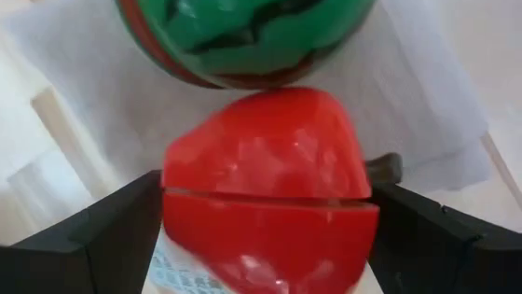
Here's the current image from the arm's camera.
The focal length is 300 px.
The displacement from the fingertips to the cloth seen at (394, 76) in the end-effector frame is 5.5 centimetres to the right, 3.4 centimetres up and 2.0 centimetres forward.
